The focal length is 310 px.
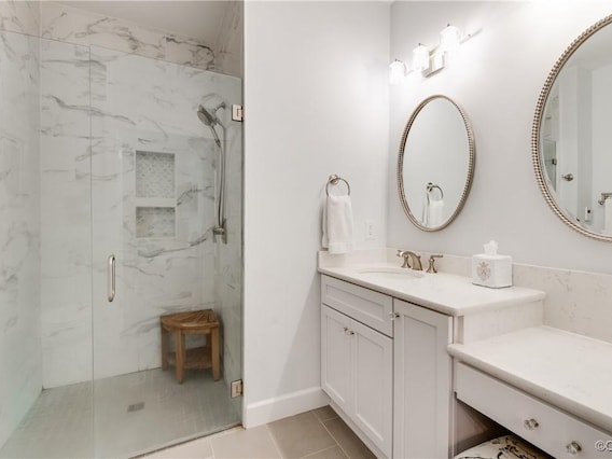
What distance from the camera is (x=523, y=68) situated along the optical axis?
1.36 m

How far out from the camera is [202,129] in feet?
6.20

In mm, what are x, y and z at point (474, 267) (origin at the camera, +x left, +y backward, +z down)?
(-790, -1429, 179)

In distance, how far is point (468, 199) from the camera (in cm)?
163

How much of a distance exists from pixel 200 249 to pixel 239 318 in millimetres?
476

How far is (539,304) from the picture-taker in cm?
125

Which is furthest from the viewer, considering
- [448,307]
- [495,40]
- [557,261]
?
[495,40]

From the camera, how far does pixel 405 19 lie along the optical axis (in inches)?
80.2

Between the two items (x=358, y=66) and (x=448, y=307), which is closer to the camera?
(x=448, y=307)

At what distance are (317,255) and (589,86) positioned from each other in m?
1.49

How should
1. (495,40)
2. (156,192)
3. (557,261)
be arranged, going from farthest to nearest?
1. (156,192)
2. (495,40)
3. (557,261)

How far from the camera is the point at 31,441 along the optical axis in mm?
1645

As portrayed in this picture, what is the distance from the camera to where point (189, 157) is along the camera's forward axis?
1871 millimetres

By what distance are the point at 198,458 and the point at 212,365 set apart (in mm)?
479

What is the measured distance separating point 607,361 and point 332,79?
190 cm

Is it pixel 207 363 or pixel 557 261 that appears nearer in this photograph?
pixel 557 261

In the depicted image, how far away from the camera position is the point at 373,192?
84.7 inches

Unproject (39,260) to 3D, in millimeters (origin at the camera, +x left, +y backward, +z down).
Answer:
(1431, -1738, 165)

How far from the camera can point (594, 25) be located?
3.65 ft

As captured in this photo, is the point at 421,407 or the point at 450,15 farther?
the point at 450,15

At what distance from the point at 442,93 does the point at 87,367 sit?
2.48 meters

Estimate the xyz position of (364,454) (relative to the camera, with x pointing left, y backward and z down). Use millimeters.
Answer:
(-301, -1578, 1143)

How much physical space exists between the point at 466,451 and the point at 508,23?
1779 mm
